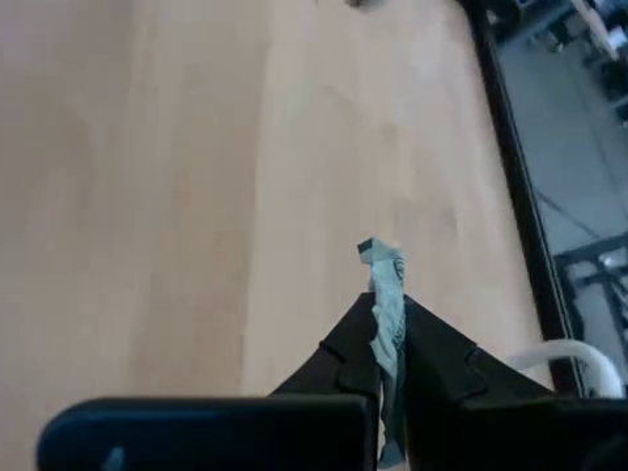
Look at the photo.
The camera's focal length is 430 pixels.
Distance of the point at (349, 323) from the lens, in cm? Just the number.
8.6
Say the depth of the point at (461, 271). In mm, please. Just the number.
328
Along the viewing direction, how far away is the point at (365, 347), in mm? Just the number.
74
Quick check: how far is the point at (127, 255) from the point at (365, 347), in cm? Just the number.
13.3
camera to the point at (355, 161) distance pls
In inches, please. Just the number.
11.5
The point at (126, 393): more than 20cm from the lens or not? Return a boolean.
false
